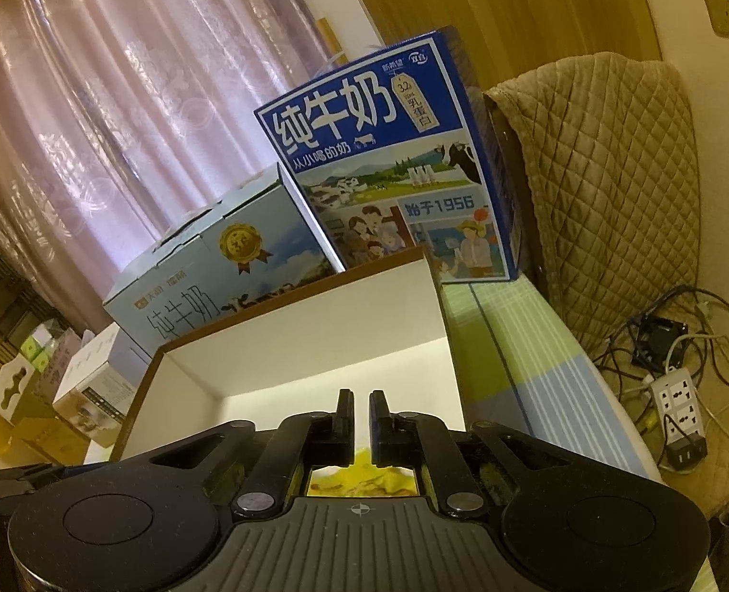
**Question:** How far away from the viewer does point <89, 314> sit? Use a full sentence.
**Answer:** Seen from the camera, point <89, 314> lies at a depth of 141.8cm.

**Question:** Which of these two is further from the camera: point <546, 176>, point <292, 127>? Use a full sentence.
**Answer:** Given point <546, 176> and point <292, 127>, the farther one from the lens is point <546, 176>.

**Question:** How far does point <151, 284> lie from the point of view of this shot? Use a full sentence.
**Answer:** The distance from the camera to point <151, 284> comes out to 36.3cm.

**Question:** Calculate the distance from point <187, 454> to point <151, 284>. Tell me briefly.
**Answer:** Going straight from point <187, 454> to point <151, 284> covers 36.0cm.

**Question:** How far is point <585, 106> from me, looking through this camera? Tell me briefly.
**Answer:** The camera sees point <585, 106> at a depth of 37.0cm.

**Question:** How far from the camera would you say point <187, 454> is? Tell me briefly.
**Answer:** Point <187, 454> has a depth from the camera of 7.2cm.

